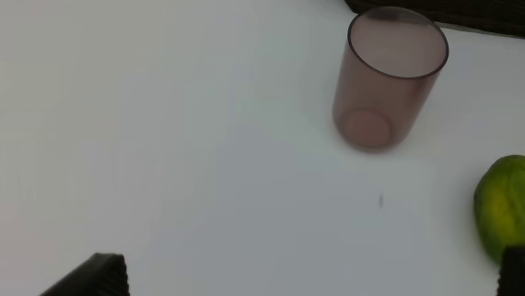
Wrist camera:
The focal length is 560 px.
(1) If the mauve cup is struck on the side facing away from the green fruit located at <522, 199>, which way does it get knocked from the camera's view, right or left?
Solution: right
(2) Going by the picture, should the mauve cup be shifted left or right to make it more off-centre?
Solution: right
(3) Which of the green fruit located at <522, 199> or the mauve cup has the larger y coordinate if y increases upward in the image?
Solution: the mauve cup
(4) Rotating the image by a half turn, which half holds the green fruit located at <522, 199>, left or right?
Solution: left
